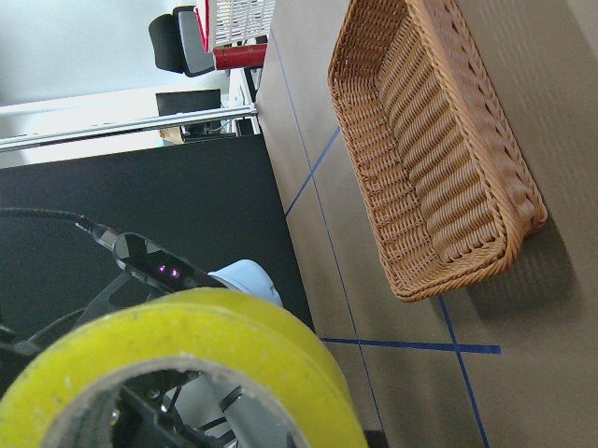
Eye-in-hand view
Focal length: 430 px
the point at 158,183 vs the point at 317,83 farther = the point at 158,183
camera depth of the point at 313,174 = 3.4 ft
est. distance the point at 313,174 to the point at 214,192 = 1.8 ft
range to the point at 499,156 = 1.2 ft
